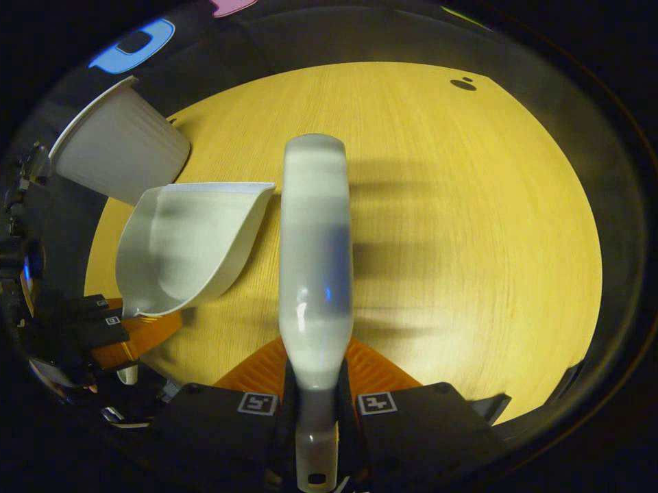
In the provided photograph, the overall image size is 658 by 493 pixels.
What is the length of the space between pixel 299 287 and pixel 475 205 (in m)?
0.197

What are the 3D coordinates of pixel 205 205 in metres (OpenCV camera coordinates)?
(-0.143, -0.057, 0.223)

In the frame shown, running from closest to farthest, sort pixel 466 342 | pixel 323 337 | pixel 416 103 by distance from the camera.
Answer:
pixel 323 337 → pixel 466 342 → pixel 416 103

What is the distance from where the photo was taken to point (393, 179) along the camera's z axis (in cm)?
20.7

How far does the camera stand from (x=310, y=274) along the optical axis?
9.4 centimetres

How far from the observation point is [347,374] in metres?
0.089

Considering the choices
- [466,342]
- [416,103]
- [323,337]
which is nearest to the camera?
[323,337]

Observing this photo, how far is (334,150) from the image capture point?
116 millimetres

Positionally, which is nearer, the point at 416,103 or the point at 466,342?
the point at 466,342

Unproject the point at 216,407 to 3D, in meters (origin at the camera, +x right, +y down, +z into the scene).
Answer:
(-0.039, 0.066, 0.050)

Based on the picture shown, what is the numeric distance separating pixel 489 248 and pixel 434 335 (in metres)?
0.106

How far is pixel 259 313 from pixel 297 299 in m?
0.125

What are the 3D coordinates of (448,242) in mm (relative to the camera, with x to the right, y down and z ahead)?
(110, -5, 179)

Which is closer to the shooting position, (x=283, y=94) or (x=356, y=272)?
(x=356, y=272)

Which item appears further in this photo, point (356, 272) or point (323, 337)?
point (356, 272)

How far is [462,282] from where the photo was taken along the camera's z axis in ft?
0.544

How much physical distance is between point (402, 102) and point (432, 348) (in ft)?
1.154

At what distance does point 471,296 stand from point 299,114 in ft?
1.100

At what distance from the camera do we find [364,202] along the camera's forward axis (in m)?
0.206

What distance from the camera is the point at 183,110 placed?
1.305ft

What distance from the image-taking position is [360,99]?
257 mm

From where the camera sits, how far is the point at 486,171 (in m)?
0.190

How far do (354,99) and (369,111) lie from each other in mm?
47
